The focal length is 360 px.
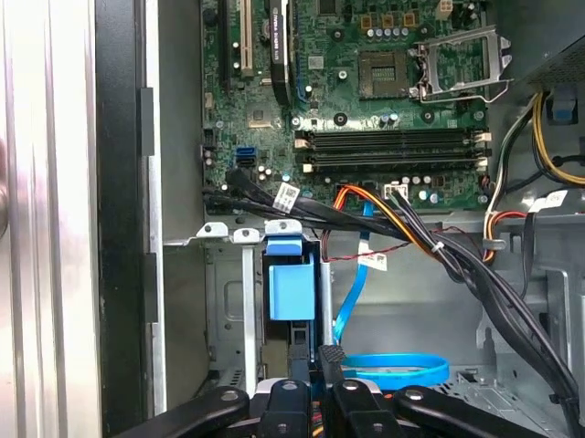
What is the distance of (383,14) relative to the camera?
0.316 meters

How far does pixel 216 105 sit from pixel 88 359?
10.50 inches

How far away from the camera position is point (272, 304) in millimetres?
172

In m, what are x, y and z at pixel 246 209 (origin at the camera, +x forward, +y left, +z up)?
(0.264, 0.032, 0.010)

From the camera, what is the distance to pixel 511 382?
0.948 ft

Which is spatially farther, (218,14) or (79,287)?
(79,287)

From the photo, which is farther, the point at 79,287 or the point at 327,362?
the point at 79,287

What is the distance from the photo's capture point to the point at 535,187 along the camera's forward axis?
1.035 ft

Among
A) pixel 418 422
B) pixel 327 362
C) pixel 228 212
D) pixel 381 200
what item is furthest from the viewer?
pixel 228 212

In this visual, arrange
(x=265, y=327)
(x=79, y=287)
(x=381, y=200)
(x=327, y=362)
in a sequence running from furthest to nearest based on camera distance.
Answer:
(x=79, y=287), (x=381, y=200), (x=265, y=327), (x=327, y=362)

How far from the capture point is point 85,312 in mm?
341

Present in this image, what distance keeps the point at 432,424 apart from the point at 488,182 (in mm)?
254

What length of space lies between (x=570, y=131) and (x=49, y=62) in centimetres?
48.8

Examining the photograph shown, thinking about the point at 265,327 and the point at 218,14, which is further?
the point at 218,14

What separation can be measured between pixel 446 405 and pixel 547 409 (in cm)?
21.3

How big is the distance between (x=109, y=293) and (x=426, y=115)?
0.916ft

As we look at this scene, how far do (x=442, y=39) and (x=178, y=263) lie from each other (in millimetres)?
281

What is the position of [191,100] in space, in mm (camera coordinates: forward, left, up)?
(286, 78, 97)

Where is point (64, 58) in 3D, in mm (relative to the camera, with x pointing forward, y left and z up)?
(348, 219, 159)

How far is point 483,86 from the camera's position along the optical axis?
0.955ft

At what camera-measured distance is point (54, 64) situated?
34.8cm

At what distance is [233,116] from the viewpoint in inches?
12.56

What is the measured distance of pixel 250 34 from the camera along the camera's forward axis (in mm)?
309
